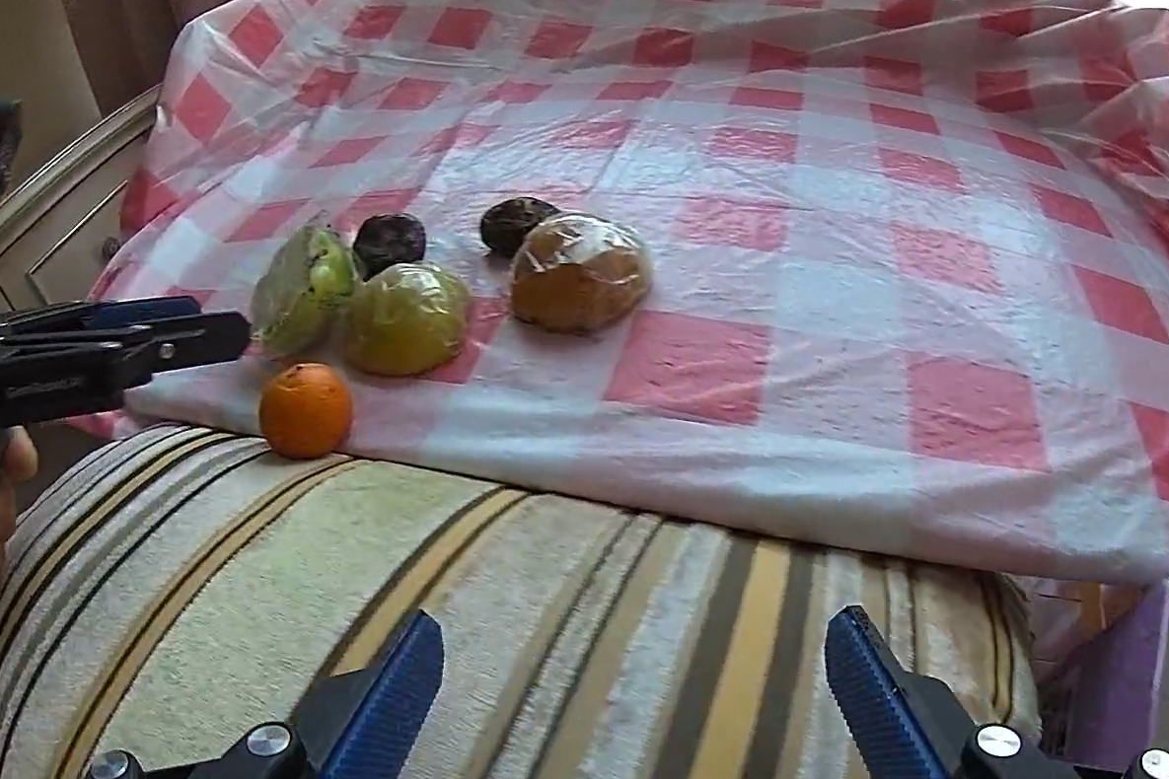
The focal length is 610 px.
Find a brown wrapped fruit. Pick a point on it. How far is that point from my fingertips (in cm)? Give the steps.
Where the fingertips would meet: pixel (640, 630), depth ≈ 12.9 cm
Brown wrapped fruit: pixel (583, 273), depth ≈ 23.2 cm
Forward = object depth - fingertip depth = 23.2 - 12.9 = 10.3 cm
Right of the fingertips ≈ -2.2 cm
Down from the fingertips ≈ -11.1 cm
Straight-line distance = √(forward² + right² + down²) = √(10.3² + (-2.2)² + (-11.1)²) = 15.3 cm
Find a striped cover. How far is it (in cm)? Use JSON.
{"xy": [534, 697], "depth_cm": 12.8}
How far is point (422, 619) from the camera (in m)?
0.107
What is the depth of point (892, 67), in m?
0.458
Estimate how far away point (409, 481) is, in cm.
19.4
